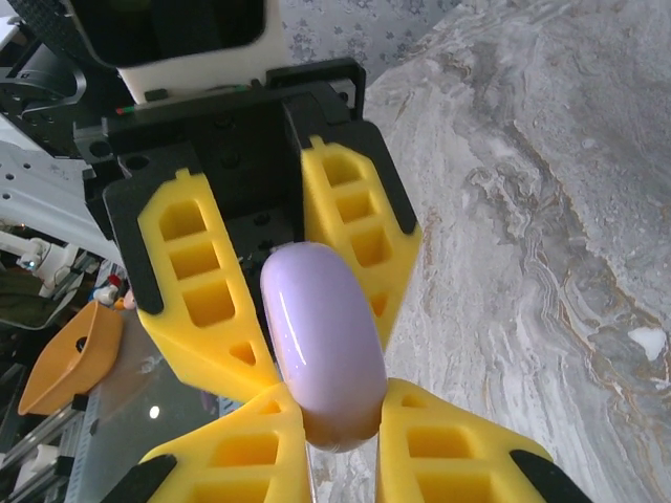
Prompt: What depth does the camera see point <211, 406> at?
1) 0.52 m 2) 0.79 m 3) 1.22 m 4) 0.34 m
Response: 1

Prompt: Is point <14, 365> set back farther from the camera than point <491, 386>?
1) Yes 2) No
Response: 1

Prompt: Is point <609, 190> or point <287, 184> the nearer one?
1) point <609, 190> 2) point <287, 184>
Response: 2

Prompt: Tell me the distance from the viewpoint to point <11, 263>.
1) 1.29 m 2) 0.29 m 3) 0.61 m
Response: 1

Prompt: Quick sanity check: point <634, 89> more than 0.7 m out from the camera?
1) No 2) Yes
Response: 1

